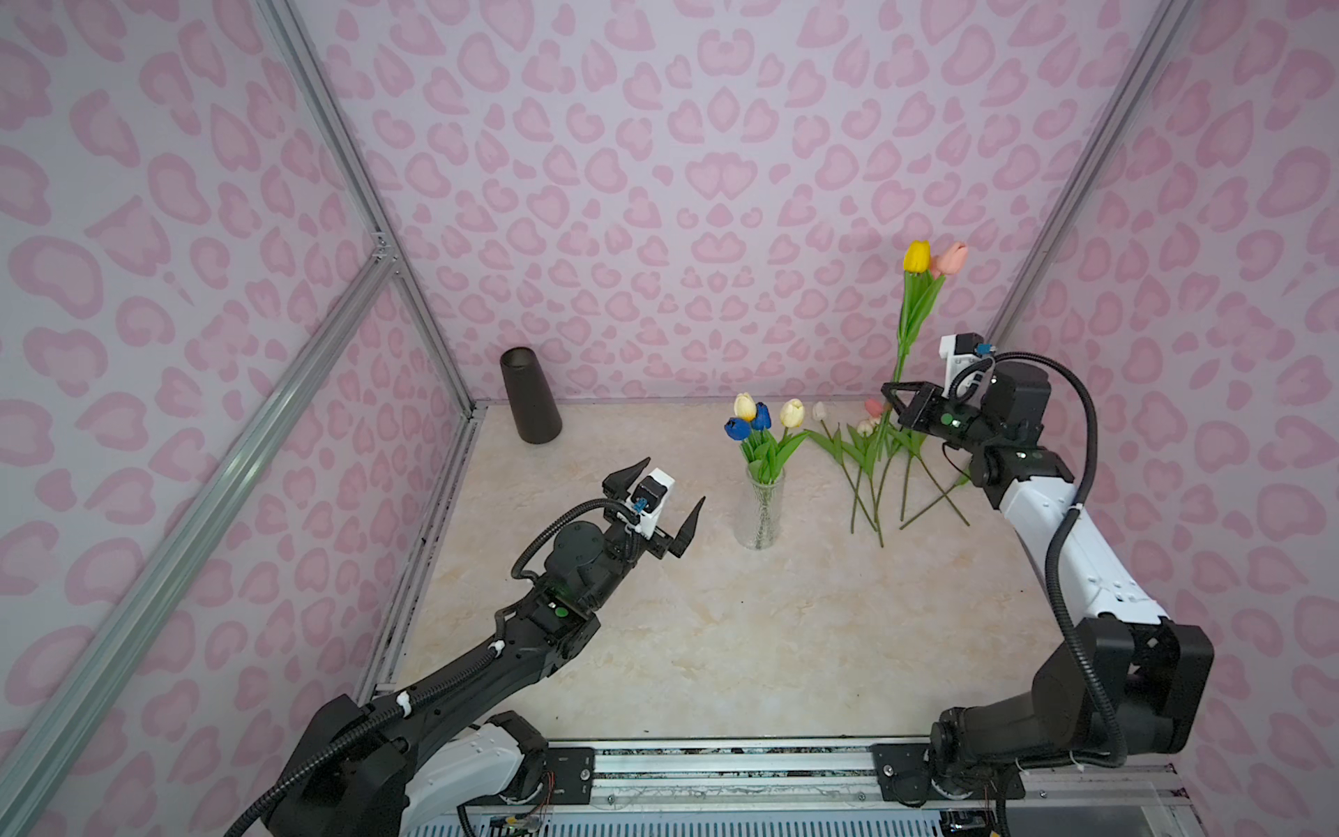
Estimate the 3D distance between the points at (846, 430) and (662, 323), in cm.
47.4
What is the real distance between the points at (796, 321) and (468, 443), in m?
0.77
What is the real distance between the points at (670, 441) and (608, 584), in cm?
55.7
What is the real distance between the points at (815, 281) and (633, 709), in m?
0.84
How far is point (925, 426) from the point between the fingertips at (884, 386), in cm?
10.5
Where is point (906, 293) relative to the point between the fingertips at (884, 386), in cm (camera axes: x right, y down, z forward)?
1.7, -13.2, -4.3
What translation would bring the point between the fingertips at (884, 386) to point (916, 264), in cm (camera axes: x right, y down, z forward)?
2.3, -16.7, -6.2
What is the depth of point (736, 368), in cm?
119.8
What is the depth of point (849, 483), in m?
1.08
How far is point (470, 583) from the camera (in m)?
0.94
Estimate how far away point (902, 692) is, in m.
0.83
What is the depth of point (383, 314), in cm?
94.7
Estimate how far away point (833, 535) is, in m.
1.01
